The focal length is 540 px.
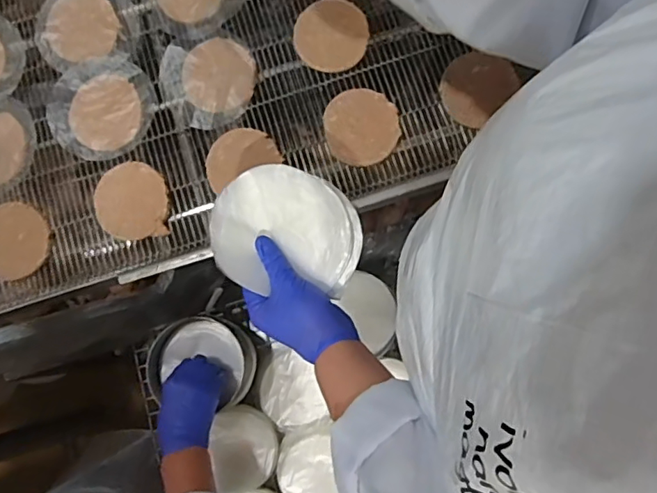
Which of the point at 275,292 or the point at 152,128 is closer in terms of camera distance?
the point at 275,292

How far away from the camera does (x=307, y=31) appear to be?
0.612m

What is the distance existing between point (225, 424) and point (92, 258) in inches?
13.50

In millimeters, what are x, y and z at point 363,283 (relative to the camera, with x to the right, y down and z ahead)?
(54, 56, 809)

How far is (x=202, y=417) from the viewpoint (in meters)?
0.741

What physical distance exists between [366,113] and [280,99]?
0.332 ft

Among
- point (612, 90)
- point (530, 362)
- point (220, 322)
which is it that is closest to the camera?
point (530, 362)

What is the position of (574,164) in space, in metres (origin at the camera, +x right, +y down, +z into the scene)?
(0.090, -0.030, 0.194)

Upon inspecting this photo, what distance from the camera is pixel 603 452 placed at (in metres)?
0.137

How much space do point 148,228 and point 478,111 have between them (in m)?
0.381

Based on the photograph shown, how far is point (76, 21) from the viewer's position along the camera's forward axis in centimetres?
63.6

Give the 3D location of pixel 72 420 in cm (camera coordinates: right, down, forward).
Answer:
(-71.0, 48.2, 152.1)

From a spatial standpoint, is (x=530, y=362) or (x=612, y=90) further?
(x=612, y=90)

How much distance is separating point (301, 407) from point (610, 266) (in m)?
0.764

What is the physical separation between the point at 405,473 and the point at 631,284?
27.5 cm

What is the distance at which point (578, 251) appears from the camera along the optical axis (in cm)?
17.5

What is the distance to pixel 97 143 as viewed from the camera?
0.610 m

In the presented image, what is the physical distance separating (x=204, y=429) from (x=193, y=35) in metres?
0.505

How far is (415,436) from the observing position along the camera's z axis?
39.8cm

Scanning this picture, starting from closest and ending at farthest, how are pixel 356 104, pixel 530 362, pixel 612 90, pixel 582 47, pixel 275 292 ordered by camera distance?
1. pixel 530 362
2. pixel 612 90
3. pixel 582 47
4. pixel 275 292
5. pixel 356 104

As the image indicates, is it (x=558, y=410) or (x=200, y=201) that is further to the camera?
(x=200, y=201)

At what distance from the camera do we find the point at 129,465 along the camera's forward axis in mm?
1010

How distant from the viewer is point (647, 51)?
0.187 metres
